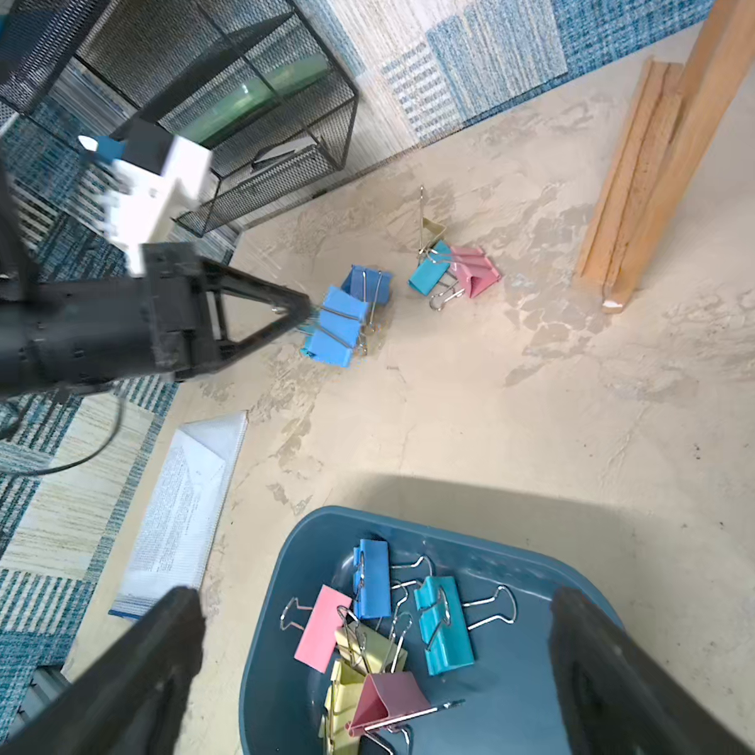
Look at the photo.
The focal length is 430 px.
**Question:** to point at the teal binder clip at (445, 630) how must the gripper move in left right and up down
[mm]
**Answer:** right 47, down 182

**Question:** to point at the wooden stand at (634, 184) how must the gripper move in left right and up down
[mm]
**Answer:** right 186, up 65

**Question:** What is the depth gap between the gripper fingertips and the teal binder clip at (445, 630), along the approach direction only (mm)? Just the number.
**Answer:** 120

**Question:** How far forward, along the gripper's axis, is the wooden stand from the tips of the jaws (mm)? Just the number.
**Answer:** 269

